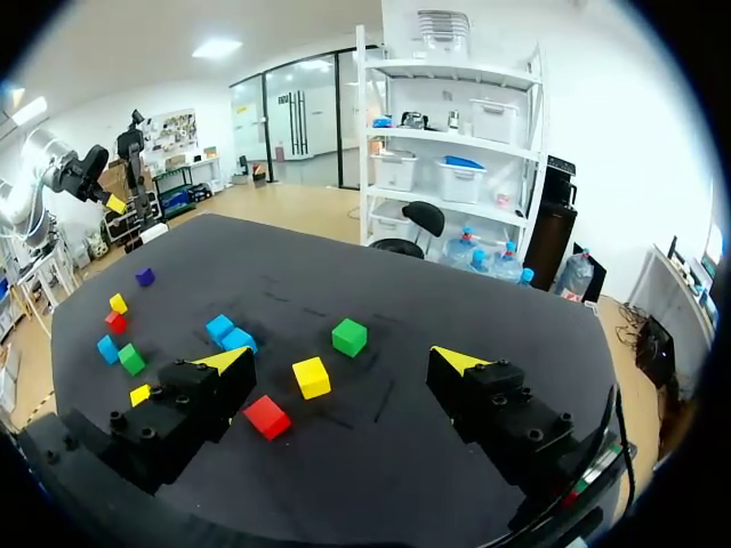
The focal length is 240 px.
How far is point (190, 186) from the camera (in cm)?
314.3
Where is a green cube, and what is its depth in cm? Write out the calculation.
Position in the image: (348, 337)
Edge pixels: (342, 352), (356, 322)
Size in the image = √((356 − 342)² + (352 − 322)²) = 33 px
True size ≈ 4.0 cm
Depth = focal length × true size / size in the image = 240 × 4.0 / 33 = 29.1 cm
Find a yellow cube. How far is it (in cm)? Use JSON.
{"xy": [311, 376], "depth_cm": 22.0}
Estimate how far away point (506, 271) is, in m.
1.063
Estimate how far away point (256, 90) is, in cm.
315.6
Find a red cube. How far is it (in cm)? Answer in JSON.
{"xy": [267, 416], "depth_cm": 18.0}
